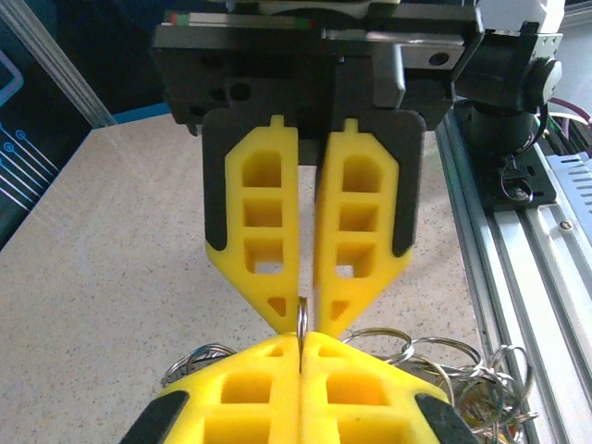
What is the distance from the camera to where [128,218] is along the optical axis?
556 millimetres

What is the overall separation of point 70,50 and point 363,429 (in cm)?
91.0

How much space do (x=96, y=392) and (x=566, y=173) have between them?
1.824ft

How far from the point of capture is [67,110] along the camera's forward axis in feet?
2.55

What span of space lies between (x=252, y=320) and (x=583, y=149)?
0.41m

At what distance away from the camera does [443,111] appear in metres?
0.13

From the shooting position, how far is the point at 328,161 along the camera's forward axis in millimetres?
98

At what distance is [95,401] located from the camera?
0.37 metres

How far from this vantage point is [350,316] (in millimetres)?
100

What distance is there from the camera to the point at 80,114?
0.81 meters

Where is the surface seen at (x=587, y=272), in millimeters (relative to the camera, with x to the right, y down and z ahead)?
(259, 45, 316)

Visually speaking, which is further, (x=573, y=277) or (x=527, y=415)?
(x=573, y=277)

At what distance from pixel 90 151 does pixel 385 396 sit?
32.68 inches

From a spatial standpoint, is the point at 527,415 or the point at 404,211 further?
the point at 527,415

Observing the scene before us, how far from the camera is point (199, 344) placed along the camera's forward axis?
14.98 inches

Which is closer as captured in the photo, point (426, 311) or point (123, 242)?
point (426, 311)

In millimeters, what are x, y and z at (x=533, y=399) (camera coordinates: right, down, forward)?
(179, 134, 269)

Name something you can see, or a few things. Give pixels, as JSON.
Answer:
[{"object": "keyring", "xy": [302, 313]}]
